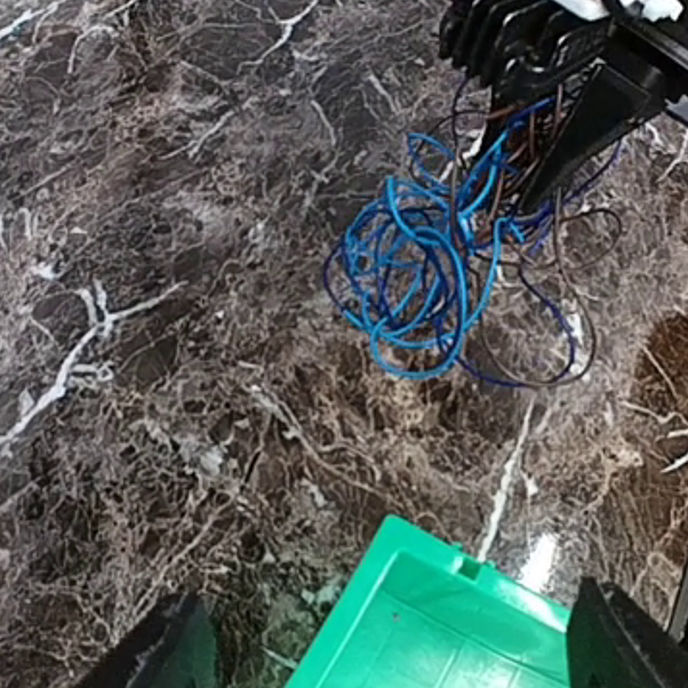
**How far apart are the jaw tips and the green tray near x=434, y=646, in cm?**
20.3

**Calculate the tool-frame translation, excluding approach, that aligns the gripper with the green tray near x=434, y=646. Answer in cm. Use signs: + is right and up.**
2.2, -17.0

